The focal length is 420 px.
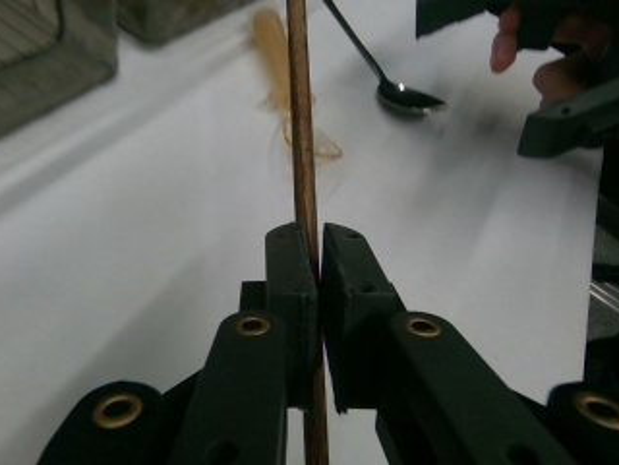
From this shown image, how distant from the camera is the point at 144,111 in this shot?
19.5 centimetres

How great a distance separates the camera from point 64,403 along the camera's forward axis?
0.122 m

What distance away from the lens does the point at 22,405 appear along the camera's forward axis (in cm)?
11.7

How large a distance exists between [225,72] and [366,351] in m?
0.198

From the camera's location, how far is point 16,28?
0.635 ft

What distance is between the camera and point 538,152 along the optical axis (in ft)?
0.552

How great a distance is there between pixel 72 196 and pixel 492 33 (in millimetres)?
369

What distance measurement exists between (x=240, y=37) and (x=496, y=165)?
177 millimetres

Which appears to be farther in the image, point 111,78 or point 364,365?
point 111,78

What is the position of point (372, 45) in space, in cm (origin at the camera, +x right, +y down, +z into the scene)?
(4.4, -13.1, 29.9)

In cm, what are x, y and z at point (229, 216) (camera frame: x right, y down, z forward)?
(-3.5, -0.7, 18.1)

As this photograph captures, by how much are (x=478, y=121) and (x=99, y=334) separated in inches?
10.43

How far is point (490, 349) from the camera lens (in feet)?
0.628

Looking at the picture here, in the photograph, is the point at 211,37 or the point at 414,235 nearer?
the point at 414,235

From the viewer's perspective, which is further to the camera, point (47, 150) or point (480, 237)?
point (480, 237)

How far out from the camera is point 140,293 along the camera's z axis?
0.486ft

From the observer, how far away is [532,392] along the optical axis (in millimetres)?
187
